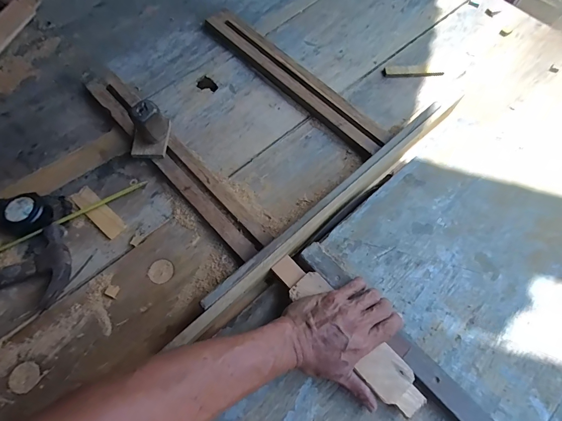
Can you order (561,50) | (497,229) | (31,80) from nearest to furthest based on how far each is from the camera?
(497,229), (31,80), (561,50)

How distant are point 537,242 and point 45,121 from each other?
2.723 feet

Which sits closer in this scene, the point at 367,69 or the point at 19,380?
the point at 19,380

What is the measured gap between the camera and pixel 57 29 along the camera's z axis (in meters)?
0.69

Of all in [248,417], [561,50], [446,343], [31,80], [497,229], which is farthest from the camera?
[561,50]

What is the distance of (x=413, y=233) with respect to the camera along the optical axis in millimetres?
498

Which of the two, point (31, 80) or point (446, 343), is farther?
point (31, 80)

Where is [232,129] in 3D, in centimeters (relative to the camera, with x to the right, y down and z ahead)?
(-8.5, -14.2, 58.4)

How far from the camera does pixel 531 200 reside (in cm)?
52.5

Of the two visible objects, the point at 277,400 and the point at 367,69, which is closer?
the point at 277,400

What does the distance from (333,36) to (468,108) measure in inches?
12.18

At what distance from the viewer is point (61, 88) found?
617 mm

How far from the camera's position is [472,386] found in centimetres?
41.2

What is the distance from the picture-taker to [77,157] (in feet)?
1.81

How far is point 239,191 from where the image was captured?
528mm

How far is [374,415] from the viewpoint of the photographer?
0.39 m

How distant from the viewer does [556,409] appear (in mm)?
404

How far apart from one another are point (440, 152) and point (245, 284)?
1.322 ft

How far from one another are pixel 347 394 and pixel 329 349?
8.1cm

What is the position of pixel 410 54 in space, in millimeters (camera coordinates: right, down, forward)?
(266, -319, 682)

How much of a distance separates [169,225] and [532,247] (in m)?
0.54

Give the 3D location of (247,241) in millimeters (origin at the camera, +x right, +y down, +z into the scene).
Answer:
(-49, 45, 479)

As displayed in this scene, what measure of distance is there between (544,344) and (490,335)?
70 millimetres
